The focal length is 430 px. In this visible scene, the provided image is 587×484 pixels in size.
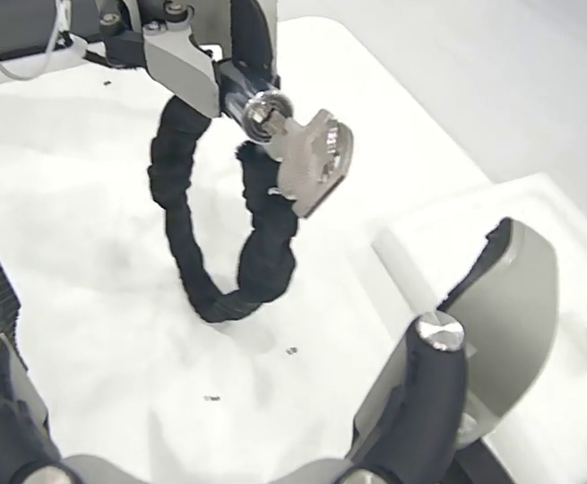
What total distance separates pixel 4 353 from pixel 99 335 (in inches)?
12.83

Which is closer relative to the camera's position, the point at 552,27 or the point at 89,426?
the point at 89,426

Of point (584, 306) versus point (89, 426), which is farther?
point (584, 306)

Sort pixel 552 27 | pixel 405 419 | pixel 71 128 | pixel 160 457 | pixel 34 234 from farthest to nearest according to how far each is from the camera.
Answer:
pixel 552 27
pixel 71 128
pixel 34 234
pixel 160 457
pixel 405 419

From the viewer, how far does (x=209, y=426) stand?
35.2 centimetres

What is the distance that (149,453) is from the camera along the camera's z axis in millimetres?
335

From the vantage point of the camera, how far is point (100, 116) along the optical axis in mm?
508

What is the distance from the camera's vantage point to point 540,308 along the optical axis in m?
0.091

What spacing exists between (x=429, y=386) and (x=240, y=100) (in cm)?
11.6

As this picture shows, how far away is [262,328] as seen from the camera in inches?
15.83

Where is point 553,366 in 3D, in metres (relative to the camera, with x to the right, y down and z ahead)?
(0.217, 0.104, 0.395)

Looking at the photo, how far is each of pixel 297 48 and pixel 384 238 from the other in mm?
354

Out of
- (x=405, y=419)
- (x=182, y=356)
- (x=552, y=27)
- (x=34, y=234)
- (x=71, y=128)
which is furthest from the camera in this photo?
(x=552, y=27)

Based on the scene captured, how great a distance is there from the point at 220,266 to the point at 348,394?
0.165 metres

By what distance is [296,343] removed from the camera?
0.400 meters

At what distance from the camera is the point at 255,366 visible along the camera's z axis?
1.259 ft

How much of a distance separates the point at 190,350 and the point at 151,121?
298 mm

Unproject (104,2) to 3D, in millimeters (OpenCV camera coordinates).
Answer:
(-91, -115, 185)

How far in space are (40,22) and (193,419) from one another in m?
1.008

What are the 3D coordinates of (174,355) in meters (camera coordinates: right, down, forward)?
(-0.108, 0.101, 0.376)

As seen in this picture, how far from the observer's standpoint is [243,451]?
1.142 feet

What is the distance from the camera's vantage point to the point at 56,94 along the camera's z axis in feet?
1.703

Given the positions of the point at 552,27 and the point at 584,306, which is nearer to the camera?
the point at 584,306
